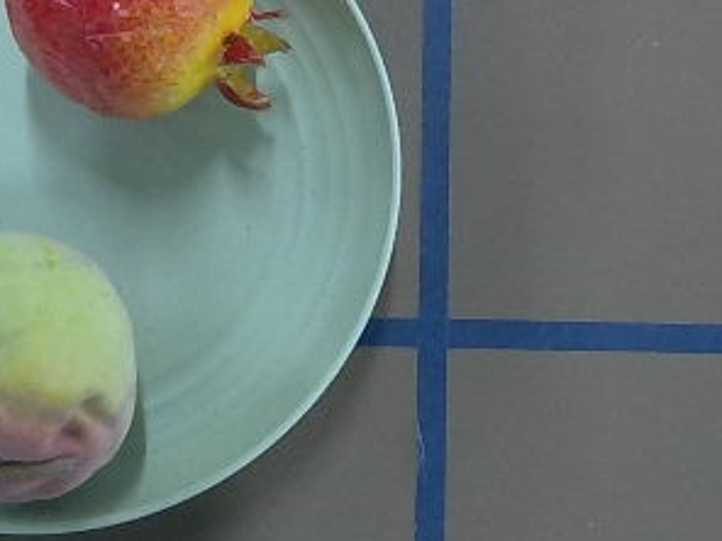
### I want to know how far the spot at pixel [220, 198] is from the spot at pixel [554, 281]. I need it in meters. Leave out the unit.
0.120

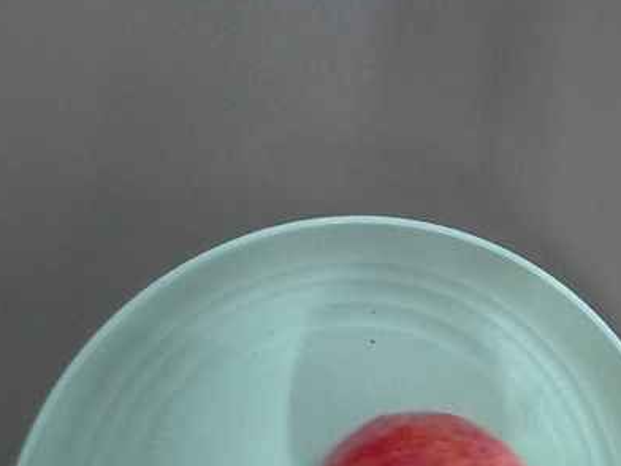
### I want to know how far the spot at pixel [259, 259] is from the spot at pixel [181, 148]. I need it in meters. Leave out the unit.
0.056

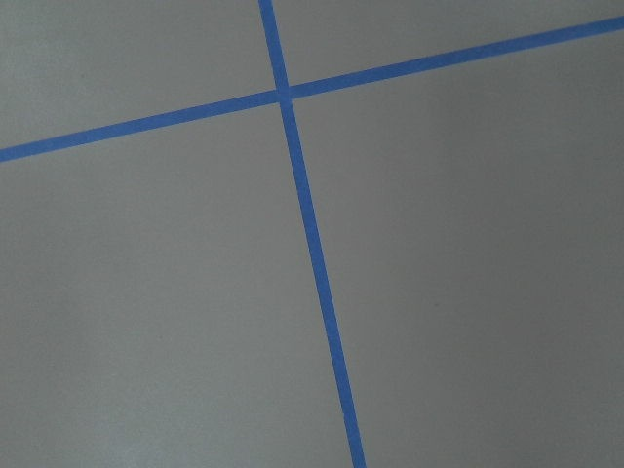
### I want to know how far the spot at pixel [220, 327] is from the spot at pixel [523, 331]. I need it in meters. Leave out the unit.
0.242

